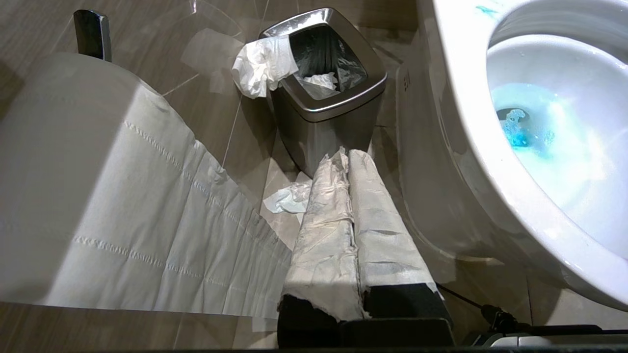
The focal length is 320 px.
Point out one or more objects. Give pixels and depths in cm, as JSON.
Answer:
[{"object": "toilet-paper roll", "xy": [73, 171], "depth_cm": 12.2}]

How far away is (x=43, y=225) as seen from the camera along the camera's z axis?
0.115 m

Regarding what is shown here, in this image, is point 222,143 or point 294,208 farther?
point 294,208

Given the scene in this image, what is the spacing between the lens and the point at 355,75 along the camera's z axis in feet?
1.881

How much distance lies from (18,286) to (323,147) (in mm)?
535

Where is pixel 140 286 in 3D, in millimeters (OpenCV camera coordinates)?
(-83, 50, 154)

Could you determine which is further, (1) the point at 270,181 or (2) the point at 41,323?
(1) the point at 270,181

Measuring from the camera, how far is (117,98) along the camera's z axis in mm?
136

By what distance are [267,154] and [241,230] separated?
50.0 centimetres

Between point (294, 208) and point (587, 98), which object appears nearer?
point (587, 98)

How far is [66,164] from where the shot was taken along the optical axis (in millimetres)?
121

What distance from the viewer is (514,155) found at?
338 mm

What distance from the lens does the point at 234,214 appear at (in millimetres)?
264

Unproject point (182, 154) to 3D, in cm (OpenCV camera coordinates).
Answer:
(-7.3, -1.5, 17.9)

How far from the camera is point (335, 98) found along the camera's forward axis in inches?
20.56

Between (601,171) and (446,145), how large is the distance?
0.916 feet

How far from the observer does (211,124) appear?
44.3 cm

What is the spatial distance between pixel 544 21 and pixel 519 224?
0.350 meters
